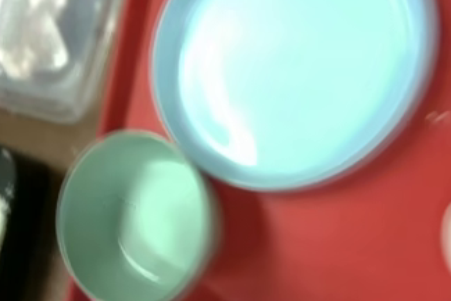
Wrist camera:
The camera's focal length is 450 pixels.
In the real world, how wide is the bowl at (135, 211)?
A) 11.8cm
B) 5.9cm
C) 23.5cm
A
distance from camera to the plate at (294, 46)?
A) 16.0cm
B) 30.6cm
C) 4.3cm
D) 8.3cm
B
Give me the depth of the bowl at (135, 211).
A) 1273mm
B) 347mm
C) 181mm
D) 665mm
B
